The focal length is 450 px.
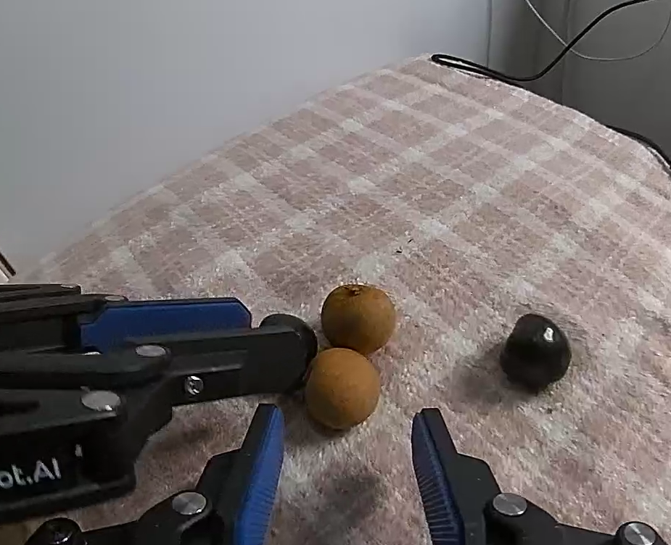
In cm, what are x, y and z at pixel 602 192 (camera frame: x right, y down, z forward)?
(14.3, -4.6, 20.9)

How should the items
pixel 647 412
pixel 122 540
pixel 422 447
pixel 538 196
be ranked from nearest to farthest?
1. pixel 122 540
2. pixel 422 447
3. pixel 647 412
4. pixel 538 196

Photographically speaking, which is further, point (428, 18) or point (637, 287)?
point (428, 18)

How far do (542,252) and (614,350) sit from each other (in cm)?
5.5

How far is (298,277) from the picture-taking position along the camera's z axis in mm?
188

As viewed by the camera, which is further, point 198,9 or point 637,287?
point 198,9

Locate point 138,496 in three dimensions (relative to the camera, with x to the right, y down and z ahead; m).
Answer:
(-0.068, 0.075, 0.128)

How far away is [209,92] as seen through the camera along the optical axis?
0.892ft

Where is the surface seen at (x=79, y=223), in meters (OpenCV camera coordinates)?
(-0.165, -0.034, 0.256)

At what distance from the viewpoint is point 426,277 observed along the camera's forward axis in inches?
7.13

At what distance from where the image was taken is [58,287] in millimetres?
143

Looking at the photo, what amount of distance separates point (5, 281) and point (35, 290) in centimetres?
13.7

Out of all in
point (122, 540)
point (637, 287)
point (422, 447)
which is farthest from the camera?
point (637, 287)

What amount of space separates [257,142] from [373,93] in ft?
0.299

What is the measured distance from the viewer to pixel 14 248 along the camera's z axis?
0.230 meters

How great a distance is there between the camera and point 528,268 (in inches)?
7.05

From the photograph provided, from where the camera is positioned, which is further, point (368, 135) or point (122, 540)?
point (368, 135)

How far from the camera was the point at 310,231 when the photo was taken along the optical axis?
207 millimetres

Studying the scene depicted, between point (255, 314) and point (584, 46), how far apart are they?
509 millimetres

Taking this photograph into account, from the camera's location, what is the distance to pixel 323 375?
136mm

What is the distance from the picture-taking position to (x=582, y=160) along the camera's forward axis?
228 mm

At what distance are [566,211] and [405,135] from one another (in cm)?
10.4

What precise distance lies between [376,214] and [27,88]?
0.206 metres
